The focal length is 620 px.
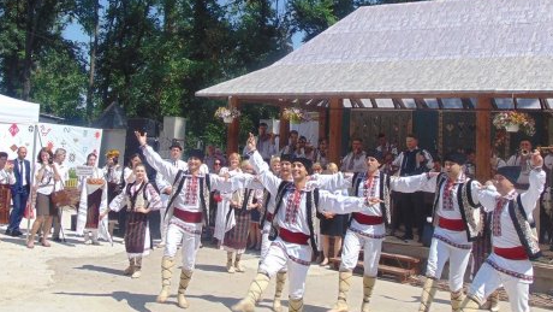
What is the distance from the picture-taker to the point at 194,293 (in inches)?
349

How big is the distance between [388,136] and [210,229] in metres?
5.64

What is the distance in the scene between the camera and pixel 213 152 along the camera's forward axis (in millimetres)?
14973

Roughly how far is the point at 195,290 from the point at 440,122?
31.1 ft

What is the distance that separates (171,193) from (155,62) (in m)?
21.9

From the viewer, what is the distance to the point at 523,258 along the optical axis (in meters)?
6.26

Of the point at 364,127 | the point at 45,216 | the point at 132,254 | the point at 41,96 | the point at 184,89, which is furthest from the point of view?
the point at 41,96

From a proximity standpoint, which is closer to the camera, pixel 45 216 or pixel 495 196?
pixel 495 196

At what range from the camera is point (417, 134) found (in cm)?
1666

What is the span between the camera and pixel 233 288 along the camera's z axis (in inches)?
372

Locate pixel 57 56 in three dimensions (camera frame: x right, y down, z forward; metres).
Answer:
(-12.42, -5.65, 35.11)

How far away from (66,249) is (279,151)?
5547mm

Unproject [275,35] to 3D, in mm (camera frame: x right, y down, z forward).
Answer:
(-33, -5532, 28690)

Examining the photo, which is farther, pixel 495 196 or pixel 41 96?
pixel 41 96

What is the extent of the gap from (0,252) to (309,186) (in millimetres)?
6869

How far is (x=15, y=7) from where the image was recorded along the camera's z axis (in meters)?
33.3

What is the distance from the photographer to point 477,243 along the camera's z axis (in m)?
10.0

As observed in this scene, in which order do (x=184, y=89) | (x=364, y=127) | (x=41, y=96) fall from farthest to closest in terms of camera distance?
1. (x=41, y=96)
2. (x=184, y=89)
3. (x=364, y=127)

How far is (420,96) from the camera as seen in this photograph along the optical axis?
38.7ft

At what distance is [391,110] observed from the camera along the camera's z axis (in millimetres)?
16888

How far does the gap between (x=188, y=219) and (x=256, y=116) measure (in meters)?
21.5

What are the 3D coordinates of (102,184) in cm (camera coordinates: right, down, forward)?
(-365, 61, 1305)

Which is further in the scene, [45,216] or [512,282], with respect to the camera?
[45,216]
